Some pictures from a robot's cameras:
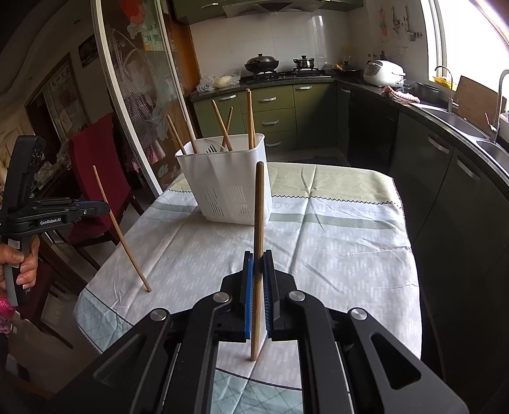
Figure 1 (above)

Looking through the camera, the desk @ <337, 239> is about 31.4 centimetres away.
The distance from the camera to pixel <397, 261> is 25.2 centimetres.
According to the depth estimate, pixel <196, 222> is 40.8 centimetres from the camera.
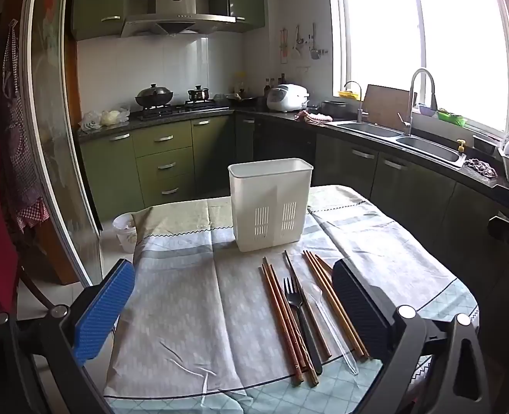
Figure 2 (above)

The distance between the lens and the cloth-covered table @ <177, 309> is 32.2 centimetres.
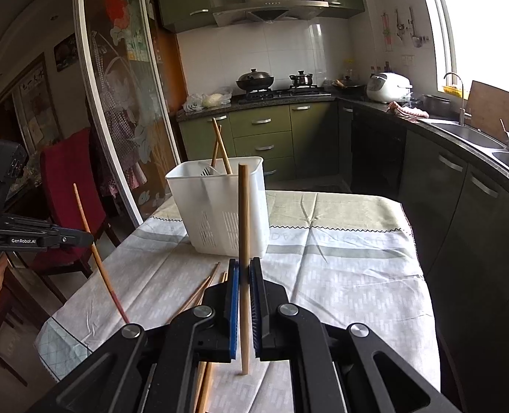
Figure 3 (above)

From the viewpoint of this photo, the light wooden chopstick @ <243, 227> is 12.2 centimetres away.
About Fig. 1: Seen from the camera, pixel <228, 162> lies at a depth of 28.2 centimetres.
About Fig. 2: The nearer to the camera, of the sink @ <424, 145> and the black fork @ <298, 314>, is the black fork.
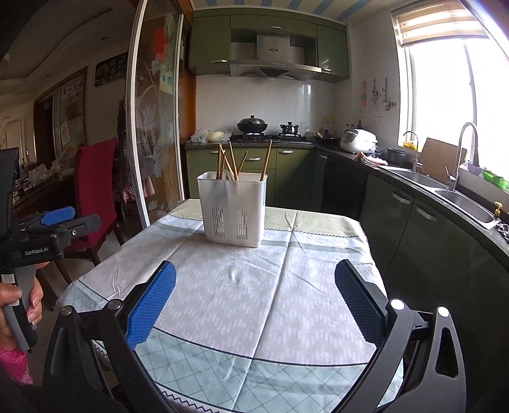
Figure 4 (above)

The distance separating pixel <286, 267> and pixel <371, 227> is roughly 89.9 centimetres.
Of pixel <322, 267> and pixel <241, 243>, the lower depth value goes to pixel <322, 267>.
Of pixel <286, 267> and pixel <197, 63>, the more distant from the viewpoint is pixel <197, 63>.
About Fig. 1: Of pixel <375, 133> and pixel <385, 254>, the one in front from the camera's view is pixel <385, 254>.
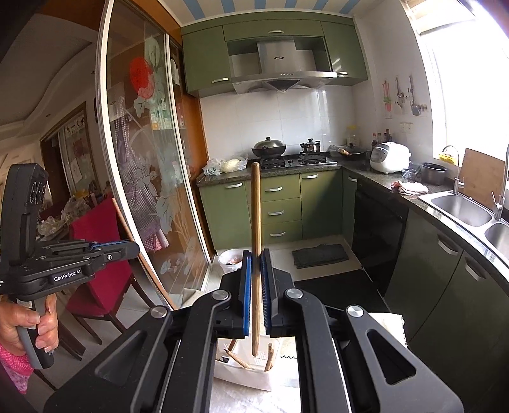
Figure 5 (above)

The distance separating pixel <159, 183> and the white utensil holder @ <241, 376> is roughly 106.2 centimetres.
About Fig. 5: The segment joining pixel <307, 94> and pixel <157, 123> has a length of 156.7 centimetres.
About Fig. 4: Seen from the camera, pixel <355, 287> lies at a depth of 8.5 centimetres.
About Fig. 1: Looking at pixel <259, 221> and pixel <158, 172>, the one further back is pixel <158, 172>.
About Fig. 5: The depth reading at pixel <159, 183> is 104.7 centimetres.
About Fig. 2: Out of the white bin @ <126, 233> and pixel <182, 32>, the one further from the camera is pixel <182, 32>.
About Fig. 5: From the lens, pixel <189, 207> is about 149.6 centimetres away.
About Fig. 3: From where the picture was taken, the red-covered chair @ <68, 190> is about 81.4 centimetres away.
